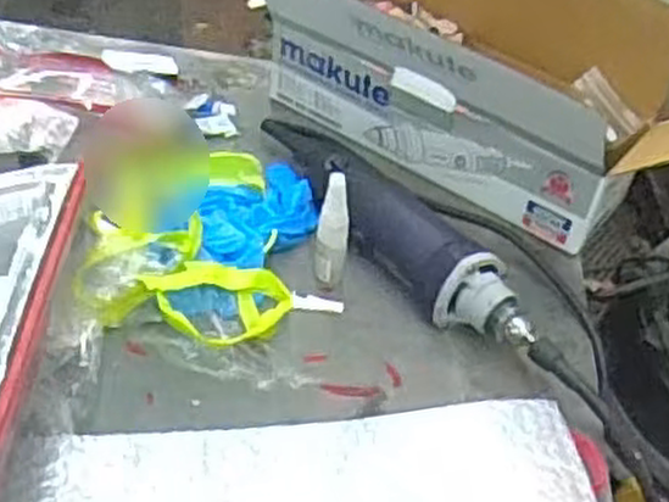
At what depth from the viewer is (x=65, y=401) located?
0.59 m

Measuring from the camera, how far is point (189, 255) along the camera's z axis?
0.67 meters

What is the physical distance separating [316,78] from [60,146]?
0.23 metres

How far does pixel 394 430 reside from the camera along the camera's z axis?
57.8cm

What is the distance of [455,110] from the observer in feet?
2.45

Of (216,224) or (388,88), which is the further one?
(388,88)

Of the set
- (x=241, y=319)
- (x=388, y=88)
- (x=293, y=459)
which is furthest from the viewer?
(x=388, y=88)

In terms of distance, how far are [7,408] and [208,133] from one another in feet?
1.35

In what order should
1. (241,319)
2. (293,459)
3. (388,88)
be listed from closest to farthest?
(293,459)
(241,319)
(388,88)

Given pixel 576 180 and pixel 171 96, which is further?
pixel 171 96

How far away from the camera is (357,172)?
72.3 centimetres

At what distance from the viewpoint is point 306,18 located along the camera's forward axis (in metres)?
0.78

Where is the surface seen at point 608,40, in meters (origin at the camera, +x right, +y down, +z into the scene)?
(0.217, -0.166, 0.745)

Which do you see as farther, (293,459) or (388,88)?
(388,88)

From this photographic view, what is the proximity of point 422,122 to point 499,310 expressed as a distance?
0.20 metres

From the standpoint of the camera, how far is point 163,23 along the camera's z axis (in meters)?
2.30

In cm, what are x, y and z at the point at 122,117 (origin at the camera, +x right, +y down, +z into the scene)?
(-18.4, -11.6, 81.1)

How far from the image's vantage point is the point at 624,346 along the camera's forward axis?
2.652 feet

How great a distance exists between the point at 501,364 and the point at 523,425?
0.07 meters

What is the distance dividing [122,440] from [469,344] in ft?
0.83

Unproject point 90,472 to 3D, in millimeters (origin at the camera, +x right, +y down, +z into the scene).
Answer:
(-145, 131, 555)

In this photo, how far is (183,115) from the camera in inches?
32.42

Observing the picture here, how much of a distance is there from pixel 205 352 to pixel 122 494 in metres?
0.12
